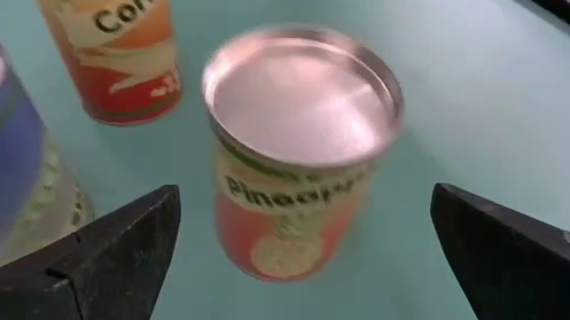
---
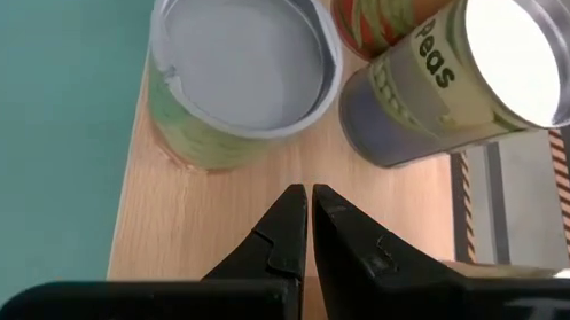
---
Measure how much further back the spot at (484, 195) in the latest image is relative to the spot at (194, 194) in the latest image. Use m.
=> It's 1.358 m farther away.
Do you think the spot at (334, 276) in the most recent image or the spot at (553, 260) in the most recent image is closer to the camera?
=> The spot at (334, 276) in the most recent image is closer.
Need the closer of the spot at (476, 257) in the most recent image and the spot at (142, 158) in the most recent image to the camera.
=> Pretty sure it's the spot at (142, 158) in the most recent image.
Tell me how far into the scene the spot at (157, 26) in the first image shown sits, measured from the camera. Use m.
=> It's about 0.194 m away.
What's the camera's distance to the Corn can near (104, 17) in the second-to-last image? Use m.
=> Looks like 0.171 m.
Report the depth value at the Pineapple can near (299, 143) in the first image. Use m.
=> Approximately 0.113 m.
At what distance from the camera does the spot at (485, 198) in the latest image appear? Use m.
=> Looks like 1.545 m.
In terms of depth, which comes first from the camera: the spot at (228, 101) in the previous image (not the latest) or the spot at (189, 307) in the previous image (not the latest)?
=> The spot at (228, 101) in the previous image (not the latest) is closest.
